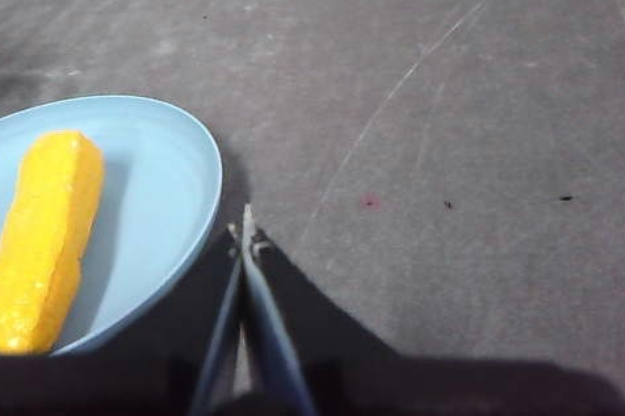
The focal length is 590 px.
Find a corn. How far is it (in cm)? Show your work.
Location: (37, 265)
Edges: (1, 232), (83, 252)
Size in pixels = √((83 - 1)² + (252 - 232)²) = 84 px
True size ≈ 3.9 cm
Distance = focal length · true size / size in pixels = 590 · 3.9 / 84 = 27.4 cm
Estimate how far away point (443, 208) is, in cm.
28.1
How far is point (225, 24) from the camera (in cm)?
48.6
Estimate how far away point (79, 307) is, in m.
0.268
